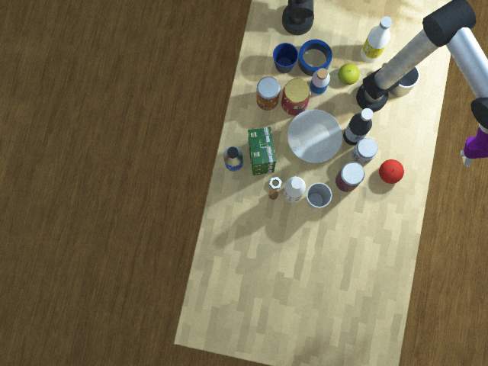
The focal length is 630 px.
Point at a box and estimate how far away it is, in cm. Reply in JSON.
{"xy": [261, 151], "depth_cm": 172.0}
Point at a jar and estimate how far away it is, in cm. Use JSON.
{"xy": [364, 151], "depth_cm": 177.4}
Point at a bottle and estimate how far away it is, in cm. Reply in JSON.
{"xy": [319, 81], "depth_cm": 180.7}
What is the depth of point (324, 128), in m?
1.884
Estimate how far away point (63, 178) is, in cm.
272.4
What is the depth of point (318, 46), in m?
1.910
